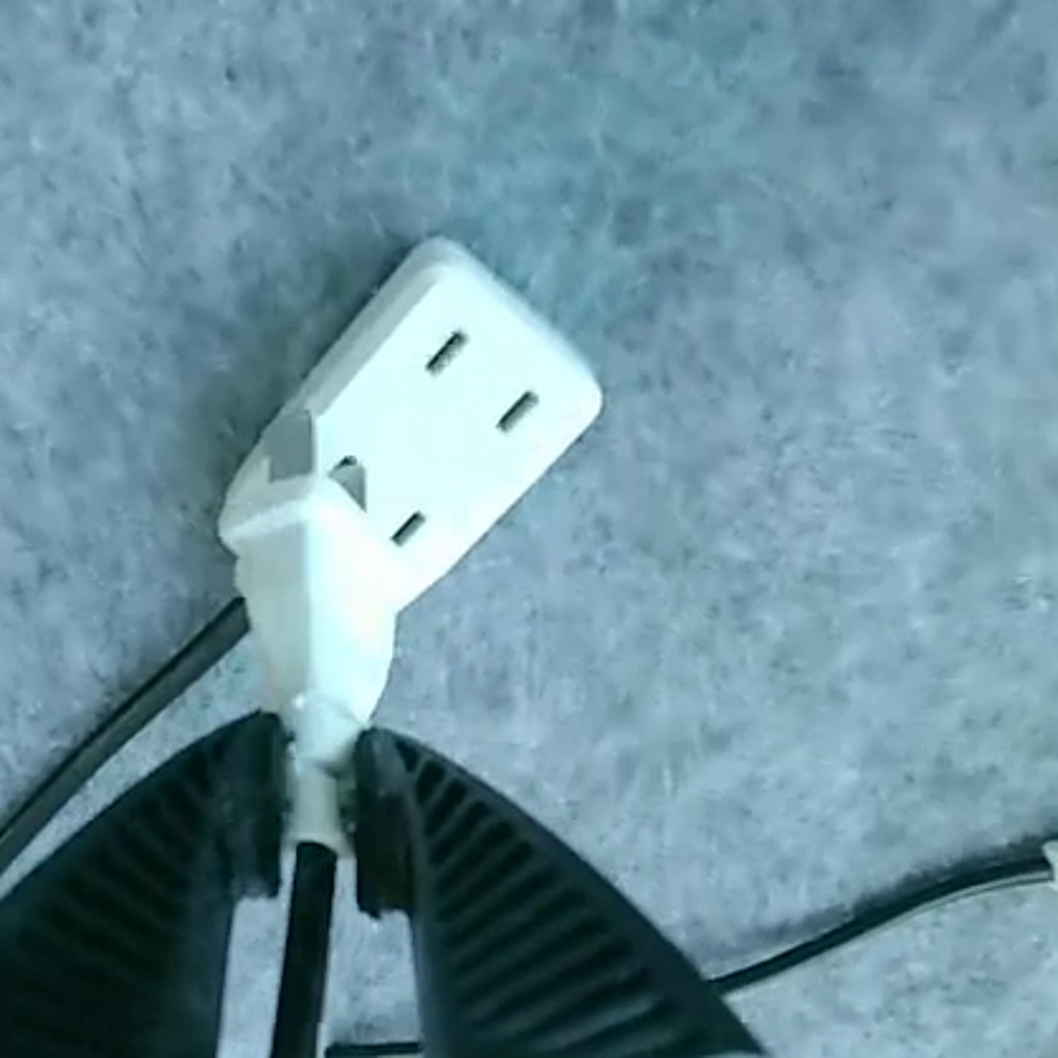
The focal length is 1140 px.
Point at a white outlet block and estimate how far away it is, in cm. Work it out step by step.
Pixel: (454, 396)
Edges: (346, 333), (515, 501)
Size in pixels = sqrt((515 - 346)**2 + (501 - 333)**2) = 238 px
Actual size ~ 3.1 cm
Depth = focal length * actual size / size in pixels = 1140 * 3.1 / 238 = 14.8 cm
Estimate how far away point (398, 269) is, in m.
0.150
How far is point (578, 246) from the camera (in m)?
0.156
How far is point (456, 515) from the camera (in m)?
0.150
